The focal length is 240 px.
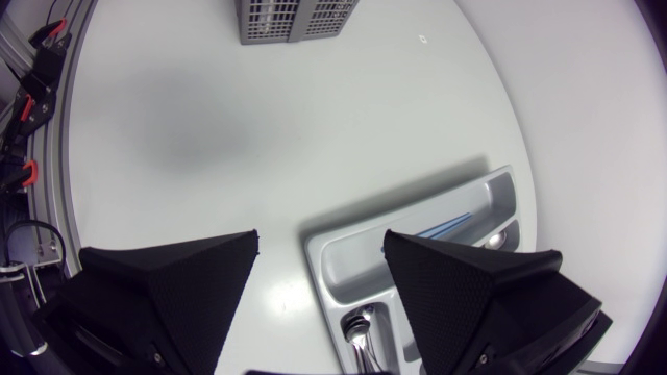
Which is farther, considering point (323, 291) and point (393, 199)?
point (393, 199)

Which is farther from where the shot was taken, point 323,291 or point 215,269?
point 323,291

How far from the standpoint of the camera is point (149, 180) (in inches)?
8.44

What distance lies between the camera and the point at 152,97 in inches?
8.87

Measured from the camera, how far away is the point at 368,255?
0.275 m

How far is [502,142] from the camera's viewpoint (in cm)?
40.1

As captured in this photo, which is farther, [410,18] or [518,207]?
[410,18]

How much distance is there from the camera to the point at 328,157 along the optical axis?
279mm

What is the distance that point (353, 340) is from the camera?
0.238 m

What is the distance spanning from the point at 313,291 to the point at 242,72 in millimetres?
277

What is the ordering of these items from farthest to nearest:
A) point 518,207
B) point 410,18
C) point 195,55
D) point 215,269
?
point 410,18 → point 518,207 → point 195,55 → point 215,269

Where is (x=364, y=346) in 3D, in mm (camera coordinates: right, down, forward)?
(52, 220, 245)

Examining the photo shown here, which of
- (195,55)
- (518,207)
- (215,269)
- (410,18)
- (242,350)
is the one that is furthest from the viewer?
(410,18)

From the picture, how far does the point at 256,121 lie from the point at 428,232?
268 millimetres

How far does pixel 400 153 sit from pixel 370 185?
0.219ft

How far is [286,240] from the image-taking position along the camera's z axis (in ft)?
0.824

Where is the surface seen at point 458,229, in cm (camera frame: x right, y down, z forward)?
(20.8, 8.4, 32.0)

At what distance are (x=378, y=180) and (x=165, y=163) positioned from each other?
10.16 inches

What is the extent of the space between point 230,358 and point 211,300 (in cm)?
24.1

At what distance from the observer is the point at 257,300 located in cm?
23.1

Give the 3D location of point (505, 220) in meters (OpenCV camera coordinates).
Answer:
(0.293, 0.072, 0.294)

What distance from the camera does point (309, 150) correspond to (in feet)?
0.898

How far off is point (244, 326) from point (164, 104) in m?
0.278
